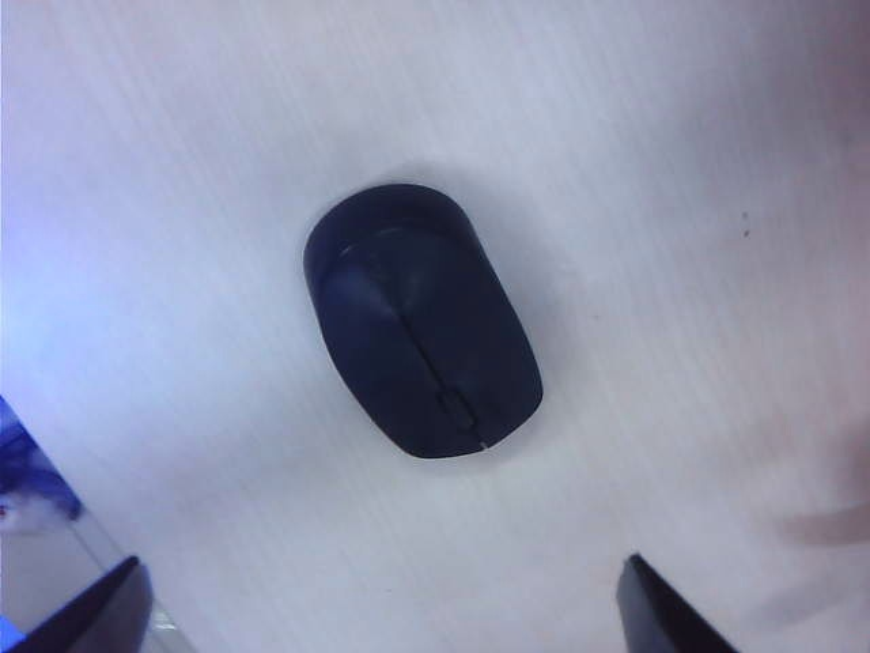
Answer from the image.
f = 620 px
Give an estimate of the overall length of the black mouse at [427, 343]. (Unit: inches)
3.8 in
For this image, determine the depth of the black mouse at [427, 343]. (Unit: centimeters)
19.6 cm
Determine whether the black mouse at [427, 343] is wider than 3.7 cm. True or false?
true
